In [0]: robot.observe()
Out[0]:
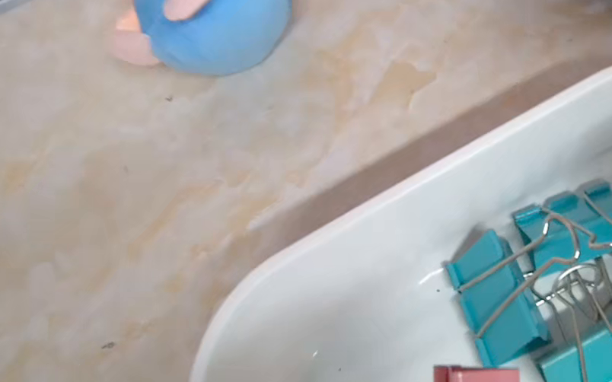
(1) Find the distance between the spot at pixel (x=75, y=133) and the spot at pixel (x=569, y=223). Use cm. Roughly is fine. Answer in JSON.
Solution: {"estimate_cm": 29}
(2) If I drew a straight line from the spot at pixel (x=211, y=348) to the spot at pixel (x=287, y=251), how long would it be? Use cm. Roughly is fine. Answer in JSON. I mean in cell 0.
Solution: {"estimate_cm": 4}
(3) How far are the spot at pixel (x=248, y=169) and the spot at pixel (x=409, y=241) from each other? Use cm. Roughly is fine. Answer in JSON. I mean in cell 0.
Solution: {"estimate_cm": 12}
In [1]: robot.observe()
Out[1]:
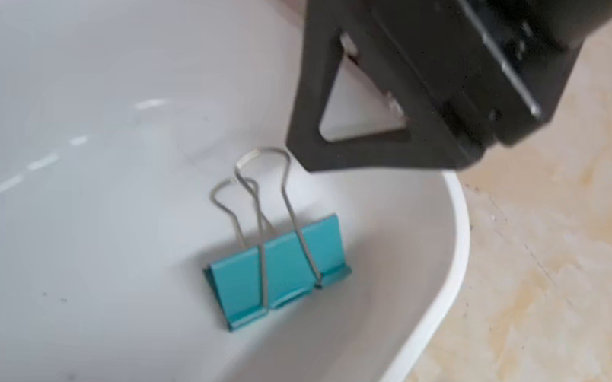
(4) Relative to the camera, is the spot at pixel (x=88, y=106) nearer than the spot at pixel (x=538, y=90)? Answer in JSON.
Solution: {"estimate": false}
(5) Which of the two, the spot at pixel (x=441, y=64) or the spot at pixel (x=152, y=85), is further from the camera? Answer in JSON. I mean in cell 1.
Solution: {"estimate": "spot at pixel (x=152, y=85)"}
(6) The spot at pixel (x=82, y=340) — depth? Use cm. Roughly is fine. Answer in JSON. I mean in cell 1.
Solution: {"estimate_cm": 20}
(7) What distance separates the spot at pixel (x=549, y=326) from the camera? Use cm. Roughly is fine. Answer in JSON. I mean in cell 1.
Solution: {"estimate_cm": 23}
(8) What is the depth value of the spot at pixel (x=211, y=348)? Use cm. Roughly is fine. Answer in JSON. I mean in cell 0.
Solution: {"estimate_cm": 20}
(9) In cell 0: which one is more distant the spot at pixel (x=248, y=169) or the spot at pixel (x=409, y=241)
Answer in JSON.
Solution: {"estimate": "spot at pixel (x=248, y=169)"}
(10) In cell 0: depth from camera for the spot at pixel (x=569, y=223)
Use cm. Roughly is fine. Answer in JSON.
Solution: {"estimate_cm": 21}
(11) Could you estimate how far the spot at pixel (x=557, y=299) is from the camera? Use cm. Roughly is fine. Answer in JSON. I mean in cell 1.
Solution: {"estimate_cm": 23}
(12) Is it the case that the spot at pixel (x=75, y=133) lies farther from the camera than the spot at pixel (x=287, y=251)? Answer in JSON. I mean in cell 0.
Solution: {"estimate": true}
